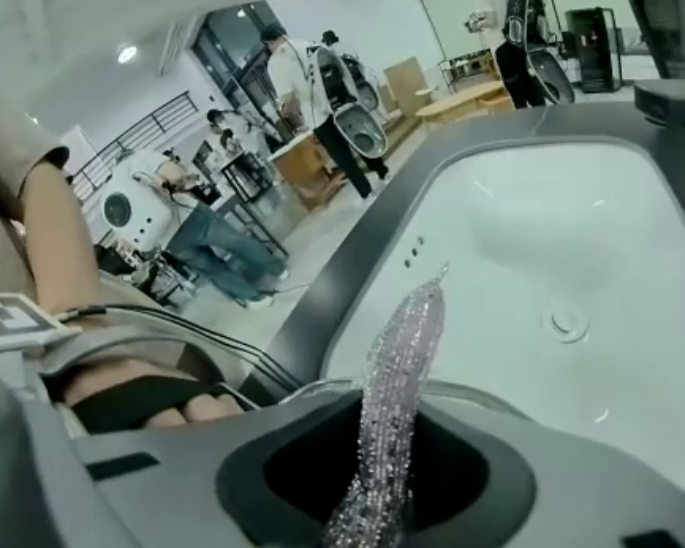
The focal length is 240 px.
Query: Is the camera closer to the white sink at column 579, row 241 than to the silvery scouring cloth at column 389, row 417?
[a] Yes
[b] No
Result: b
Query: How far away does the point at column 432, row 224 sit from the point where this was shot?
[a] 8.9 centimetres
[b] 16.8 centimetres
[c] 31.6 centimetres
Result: c
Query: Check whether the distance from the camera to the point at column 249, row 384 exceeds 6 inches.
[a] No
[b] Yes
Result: b
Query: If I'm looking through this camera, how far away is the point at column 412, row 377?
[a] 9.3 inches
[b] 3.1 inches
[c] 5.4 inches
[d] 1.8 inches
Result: b
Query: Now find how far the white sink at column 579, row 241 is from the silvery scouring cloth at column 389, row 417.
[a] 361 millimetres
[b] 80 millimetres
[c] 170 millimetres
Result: a
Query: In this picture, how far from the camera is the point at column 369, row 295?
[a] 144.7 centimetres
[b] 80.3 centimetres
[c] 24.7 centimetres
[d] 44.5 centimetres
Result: c
